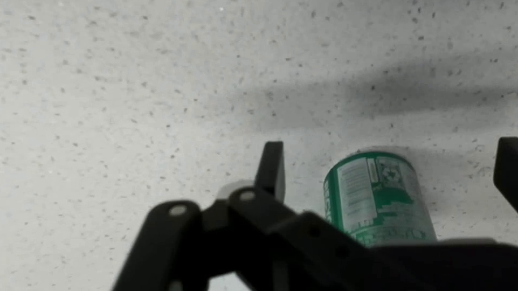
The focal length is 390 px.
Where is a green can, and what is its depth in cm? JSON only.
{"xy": [377, 194], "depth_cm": 19.9}
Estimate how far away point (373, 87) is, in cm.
20.1
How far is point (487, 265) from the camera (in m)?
0.086
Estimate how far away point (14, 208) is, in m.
0.250
